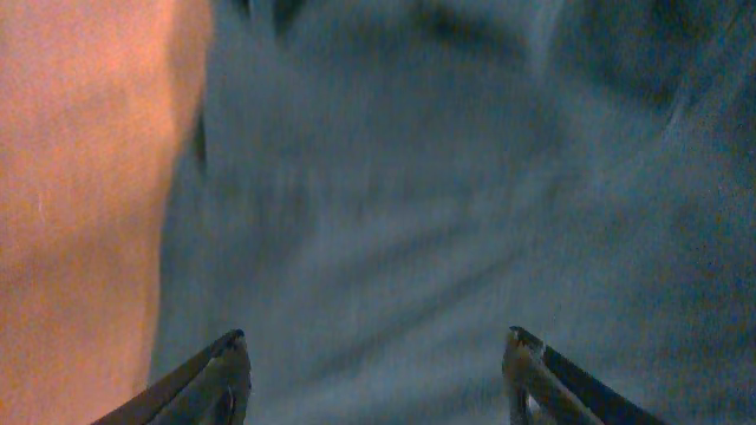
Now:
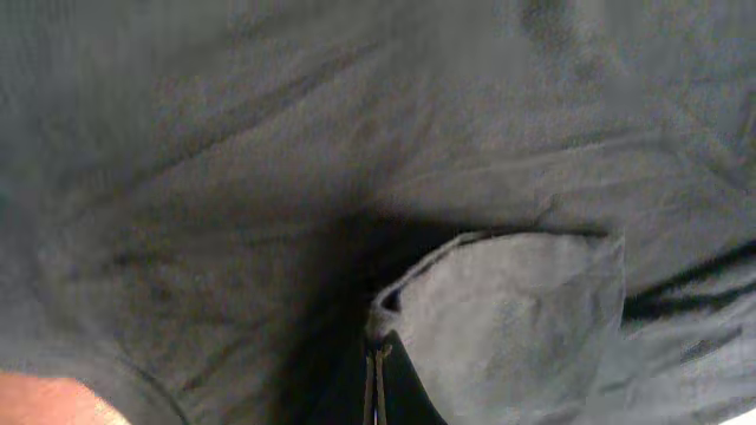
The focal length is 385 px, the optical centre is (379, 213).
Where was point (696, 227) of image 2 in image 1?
out of view
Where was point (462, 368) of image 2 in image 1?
out of view
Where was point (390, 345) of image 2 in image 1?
on the gripper
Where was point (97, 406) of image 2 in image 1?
out of view
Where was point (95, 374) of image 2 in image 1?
out of view
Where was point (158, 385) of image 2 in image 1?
out of view
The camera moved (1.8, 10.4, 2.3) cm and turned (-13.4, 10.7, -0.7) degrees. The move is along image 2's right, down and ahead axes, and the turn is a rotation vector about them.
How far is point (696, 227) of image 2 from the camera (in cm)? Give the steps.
Match in image 1: out of view, so can't triangulate
Estimated depth: about 22.4 cm
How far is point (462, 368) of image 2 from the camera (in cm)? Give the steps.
Match in image 1: out of view, so can't triangulate
Estimated depth: about 21.2 cm
